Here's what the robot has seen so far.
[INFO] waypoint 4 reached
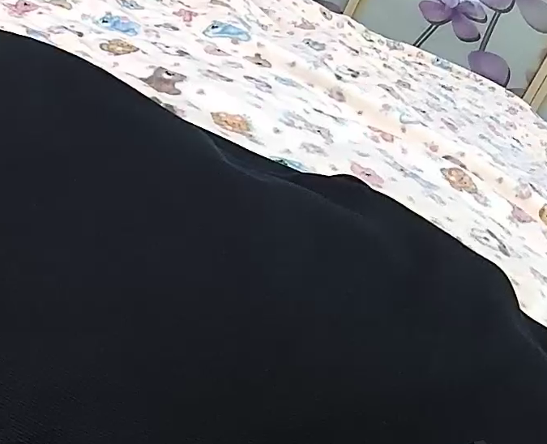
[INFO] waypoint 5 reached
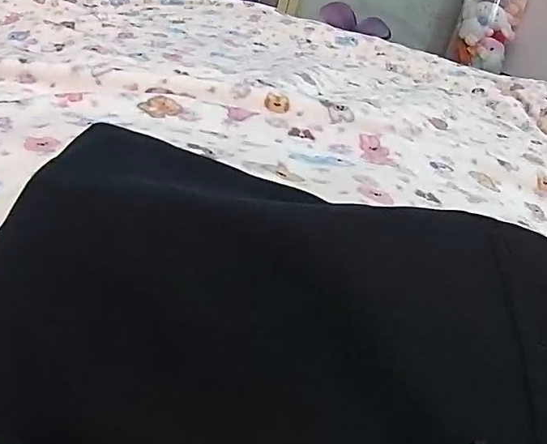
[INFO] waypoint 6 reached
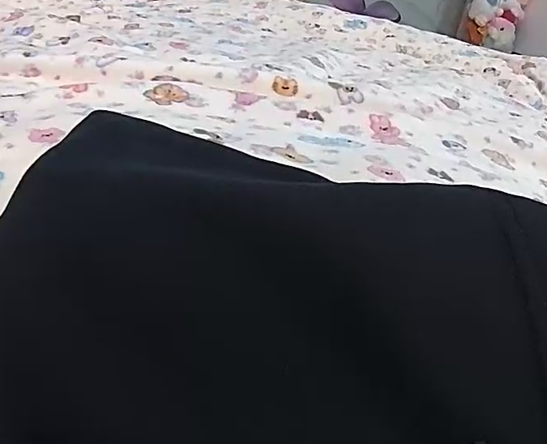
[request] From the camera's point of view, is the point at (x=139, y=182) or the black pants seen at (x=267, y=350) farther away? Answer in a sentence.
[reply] Between the black pants seen at (x=267, y=350) and the point at (x=139, y=182), the object deeper in the scene is the point at (x=139, y=182).
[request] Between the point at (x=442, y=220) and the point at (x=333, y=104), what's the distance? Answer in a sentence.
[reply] The 3D distance between the point at (x=442, y=220) and the point at (x=333, y=104) comes to 0.279m.
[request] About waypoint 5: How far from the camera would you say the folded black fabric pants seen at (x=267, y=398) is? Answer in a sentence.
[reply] The folded black fabric pants seen at (x=267, y=398) appear at a camera distance of 0.125m.
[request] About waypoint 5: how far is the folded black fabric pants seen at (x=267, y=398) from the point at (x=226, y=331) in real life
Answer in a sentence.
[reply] The folded black fabric pants seen at (x=267, y=398) lie at a distance from the point at (x=226, y=331) of about 0.023m.
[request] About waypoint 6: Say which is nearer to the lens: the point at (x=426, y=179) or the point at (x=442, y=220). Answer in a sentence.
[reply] Of the two, the point at (x=426, y=179) and the point at (x=442, y=220), the one nearest the camera is the point at (x=442, y=220).
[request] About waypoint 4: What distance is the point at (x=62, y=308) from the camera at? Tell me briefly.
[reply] The point at (x=62, y=308) lies at roughly 0.129m from the camera.
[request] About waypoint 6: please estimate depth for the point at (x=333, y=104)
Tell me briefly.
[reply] The scene depth at the point at (x=333, y=104) is 0.445m.
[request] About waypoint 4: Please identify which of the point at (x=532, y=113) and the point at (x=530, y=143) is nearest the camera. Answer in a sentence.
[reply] Looking at the point at (x=532, y=113) and the point at (x=530, y=143), the camera sits closer to the point at (x=530, y=143).
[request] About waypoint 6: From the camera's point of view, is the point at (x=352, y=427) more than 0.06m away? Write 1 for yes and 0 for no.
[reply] 1
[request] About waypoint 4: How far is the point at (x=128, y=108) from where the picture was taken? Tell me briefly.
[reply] The scene depth at the point at (x=128, y=108) is 0.213m.
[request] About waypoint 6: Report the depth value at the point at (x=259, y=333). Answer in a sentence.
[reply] The camera sees the point at (x=259, y=333) at a depth of 0.136m.
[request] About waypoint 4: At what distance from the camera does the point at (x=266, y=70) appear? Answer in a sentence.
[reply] The camera sees the point at (x=266, y=70) at a depth of 0.459m.
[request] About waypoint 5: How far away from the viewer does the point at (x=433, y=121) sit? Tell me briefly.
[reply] The scene depth at the point at (x=433, y=121) is 0.653m.
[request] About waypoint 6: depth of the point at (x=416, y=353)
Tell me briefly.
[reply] The camera is separated from the point at (x=416, y=353) by 0.141m.
